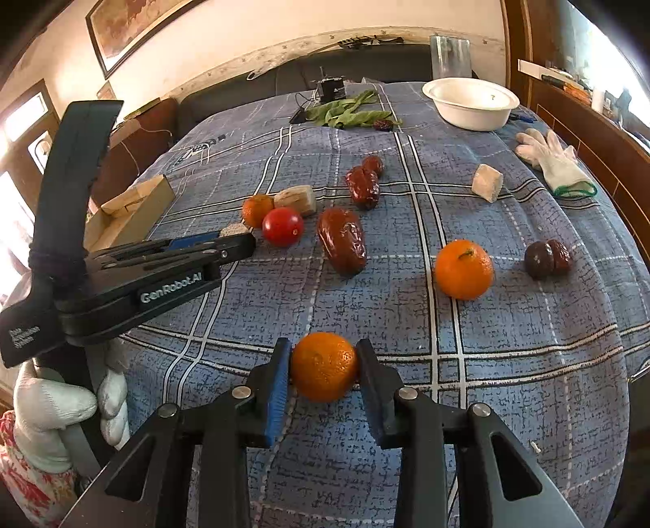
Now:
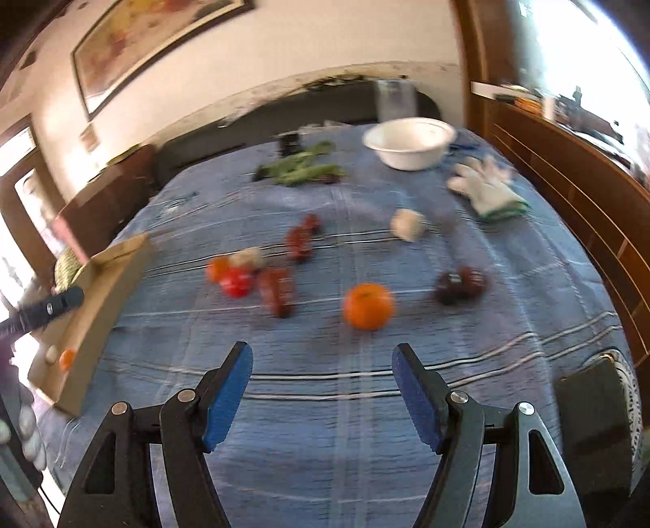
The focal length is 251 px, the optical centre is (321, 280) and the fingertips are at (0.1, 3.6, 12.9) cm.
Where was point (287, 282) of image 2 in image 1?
[355, 228]
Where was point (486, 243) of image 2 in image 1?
[567, 218]
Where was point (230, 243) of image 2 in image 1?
[269, 184]
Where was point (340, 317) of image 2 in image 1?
[424, 279]
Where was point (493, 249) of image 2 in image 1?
[573, 226]
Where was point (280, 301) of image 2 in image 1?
[348, 252]
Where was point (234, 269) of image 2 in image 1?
[279, 210]
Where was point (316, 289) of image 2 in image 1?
[388, 242]
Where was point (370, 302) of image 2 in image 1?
[473, 263]
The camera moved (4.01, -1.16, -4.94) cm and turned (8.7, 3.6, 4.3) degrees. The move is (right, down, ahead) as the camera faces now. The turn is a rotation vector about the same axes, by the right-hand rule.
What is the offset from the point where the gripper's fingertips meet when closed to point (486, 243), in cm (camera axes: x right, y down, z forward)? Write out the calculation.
Match in image 1: (567, 218)
Lens distortion: too large to triangulate
Depth ≈ 19.6 cm
Right of the camera ≈ 15.6 cm
Down from the camera ≈ -3.5 cm
Offset = (right, down, depth) − fingertips = (15.6, -3.5, 19.6) − (0.1, 3.6, 12.9) = (15.5, -7.1, 6.7) cm
Between the fingers? no
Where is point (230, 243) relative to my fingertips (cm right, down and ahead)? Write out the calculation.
Match in image 1: (269, 184)
Lens distortion: too large to triangulate
Depth ≈ 30.9 cm
Right of the camera ≈ -11.8 cm
Down from the camera ≈ -4.8 cm
Offset = (right, down, depth) − fingertips = (-11.8, -4.8, 30.9) − (0.1, 3.6, 12.9) = (-11.9, -8.4, 18.0) cm
Between the fingers? no
